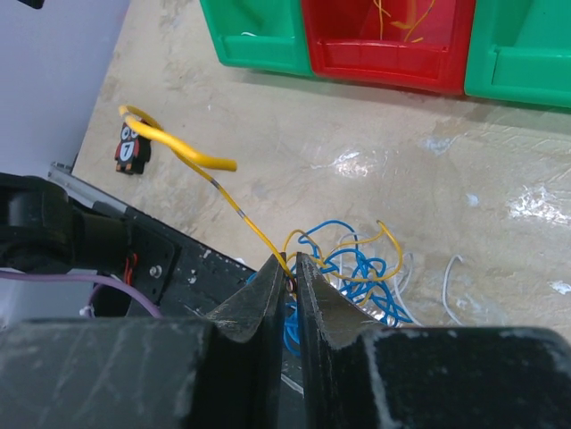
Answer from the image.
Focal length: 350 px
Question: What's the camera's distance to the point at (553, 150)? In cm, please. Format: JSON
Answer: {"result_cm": 20.8}

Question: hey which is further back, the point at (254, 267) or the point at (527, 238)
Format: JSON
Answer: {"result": "point at (527, 238)"}

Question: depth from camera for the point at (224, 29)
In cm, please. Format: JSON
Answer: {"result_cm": 33.4}

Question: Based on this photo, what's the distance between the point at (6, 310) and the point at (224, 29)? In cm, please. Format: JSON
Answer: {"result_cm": 60.0}

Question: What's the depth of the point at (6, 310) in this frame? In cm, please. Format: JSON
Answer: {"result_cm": 59.3}

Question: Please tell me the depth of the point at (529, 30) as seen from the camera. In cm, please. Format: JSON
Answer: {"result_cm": 22.5}

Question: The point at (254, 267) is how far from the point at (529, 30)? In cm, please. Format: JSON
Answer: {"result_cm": 24.0}

